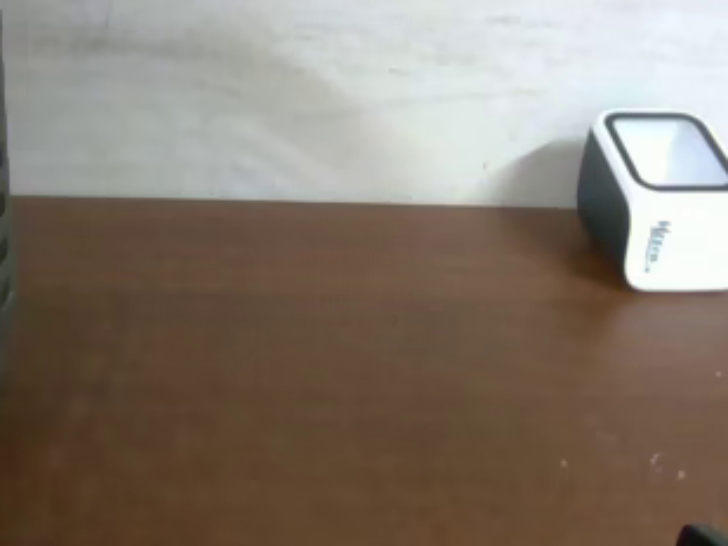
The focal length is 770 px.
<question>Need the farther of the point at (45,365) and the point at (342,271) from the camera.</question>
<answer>the point at (342,271)</answer>
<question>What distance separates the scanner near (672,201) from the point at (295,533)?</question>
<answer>about 13 inches</answer>
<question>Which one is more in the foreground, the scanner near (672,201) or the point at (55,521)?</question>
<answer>the point at (55,521)</answer>
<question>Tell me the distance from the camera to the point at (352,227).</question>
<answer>about 23 inches</answer>
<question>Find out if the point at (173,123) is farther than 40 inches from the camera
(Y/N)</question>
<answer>N</answer>
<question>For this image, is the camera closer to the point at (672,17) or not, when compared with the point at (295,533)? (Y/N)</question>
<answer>N</answer>
